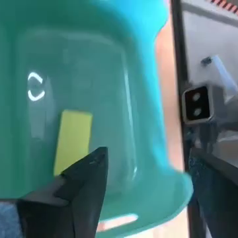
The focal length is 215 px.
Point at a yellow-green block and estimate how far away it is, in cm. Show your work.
Position in the image: (72, 141)
Opposite edges: (57, 141), (88, 145)
Size in the image = √((88 − 57)² + (145 − 141)²) = 31 px
Real size ≈ 2.9 cm
Depth = focal length × real size ÷ size in the image = 215 × 2.9 ÷ 31 = 20.1 cm
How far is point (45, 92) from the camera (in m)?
0.215
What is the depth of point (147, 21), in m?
0.214
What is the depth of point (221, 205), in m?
0.074
